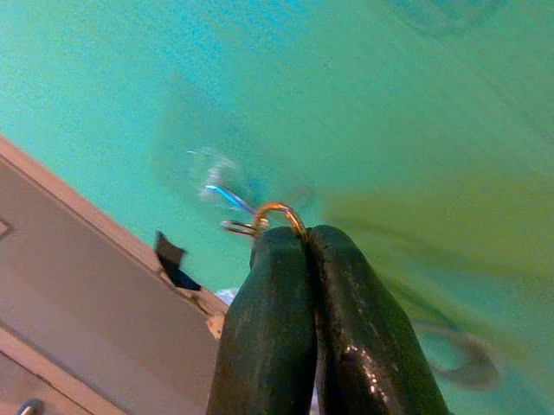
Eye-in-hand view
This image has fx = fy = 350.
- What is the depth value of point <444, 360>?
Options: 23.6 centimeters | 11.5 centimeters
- 11.5 centimeters
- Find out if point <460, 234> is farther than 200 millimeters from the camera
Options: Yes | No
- No
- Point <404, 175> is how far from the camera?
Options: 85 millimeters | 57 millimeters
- 85 millimeters
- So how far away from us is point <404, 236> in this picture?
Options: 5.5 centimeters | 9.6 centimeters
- 9.6 centimeters
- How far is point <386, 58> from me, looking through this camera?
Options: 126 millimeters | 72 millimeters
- 72 millimeters
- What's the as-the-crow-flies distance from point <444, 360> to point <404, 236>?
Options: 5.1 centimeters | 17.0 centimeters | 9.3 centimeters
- 5.1 centimeters
